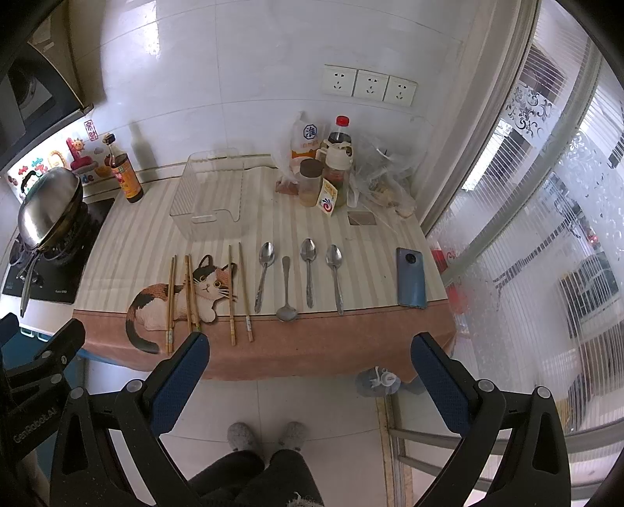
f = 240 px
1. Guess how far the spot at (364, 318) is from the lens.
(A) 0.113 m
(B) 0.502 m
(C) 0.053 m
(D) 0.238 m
B
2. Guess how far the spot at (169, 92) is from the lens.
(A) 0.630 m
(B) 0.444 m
B
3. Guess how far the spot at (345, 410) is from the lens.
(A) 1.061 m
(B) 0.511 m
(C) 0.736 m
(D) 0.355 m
A
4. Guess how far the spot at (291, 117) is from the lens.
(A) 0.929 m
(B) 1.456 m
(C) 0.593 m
C
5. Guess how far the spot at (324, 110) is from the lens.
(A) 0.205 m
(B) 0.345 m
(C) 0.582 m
C
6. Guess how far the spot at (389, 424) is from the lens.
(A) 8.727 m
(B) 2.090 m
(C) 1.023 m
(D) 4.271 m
C
